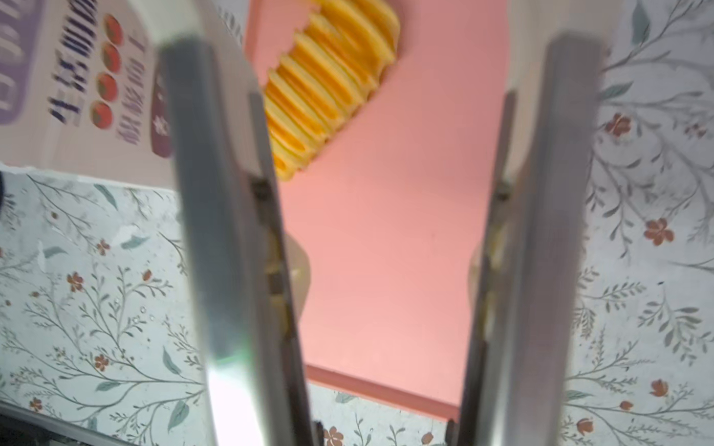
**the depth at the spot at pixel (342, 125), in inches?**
10.7 inches

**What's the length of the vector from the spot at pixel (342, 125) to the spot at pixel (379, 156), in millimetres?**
36 millimetres

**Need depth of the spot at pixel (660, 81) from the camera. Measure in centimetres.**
22.7 centimetres

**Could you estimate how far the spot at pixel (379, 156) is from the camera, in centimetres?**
27.4 centimetres

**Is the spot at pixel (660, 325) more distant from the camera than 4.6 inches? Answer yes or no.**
yes

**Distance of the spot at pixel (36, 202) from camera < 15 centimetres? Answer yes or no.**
no

